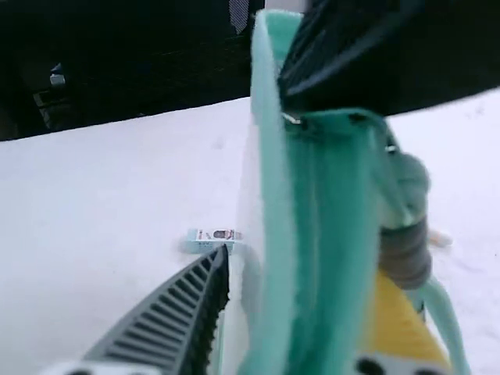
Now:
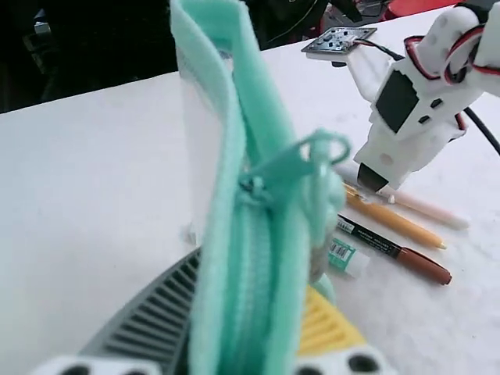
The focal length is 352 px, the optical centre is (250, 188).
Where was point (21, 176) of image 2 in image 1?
[30, 196]
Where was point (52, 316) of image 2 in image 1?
[50, 319]
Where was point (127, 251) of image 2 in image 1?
[127, 262]
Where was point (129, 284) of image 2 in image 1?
[127, 291]
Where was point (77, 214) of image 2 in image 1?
[81, 228]
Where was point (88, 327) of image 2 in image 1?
[85, 330]
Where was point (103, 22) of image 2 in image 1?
[115, 75]
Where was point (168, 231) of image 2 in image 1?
[167, 244]
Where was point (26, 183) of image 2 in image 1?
[34, 201]
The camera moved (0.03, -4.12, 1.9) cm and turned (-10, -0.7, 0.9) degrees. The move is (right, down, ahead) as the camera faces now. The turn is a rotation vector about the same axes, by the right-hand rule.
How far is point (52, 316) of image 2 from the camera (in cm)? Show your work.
Match in image 1: (50, 319)
Lens distortion: small
Corrected for the turn = (50, 319) rotated by (10, 0.7, -0.9) degrees = (66, 255)
Disparity in y = 255 - 316 = -61 px
Pixels from centre = 255 - 188 = 67 px
Depth = (focal length · move down - pixels from centre · move ahead) / disparity = (352 · (-4.12) - 67 · 1.9) / (-61) = (-1450.24 - 127.3) / (-61) = -1577.54 / (-61) = 25.9 cm
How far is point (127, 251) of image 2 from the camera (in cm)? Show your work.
Match in image 1: (127, 262)
Lens distortion: small
Corrected for the turn = (127, 262) rotated by (10, 0.7, -0.9) degrees = (135, 201)
Disparity in y = 201 - 251 = -50 px
Pixels from centre = 201 - 188 = 13 px
Depth = (focal length · move down - pixels from centre · move ahead) / disparity = (352 · (-4.12) - 13 · 1.9) / (-50) = (-1450.24 - 24.7) / (-50) = -1474.94 / (-50) = 29.5 cm
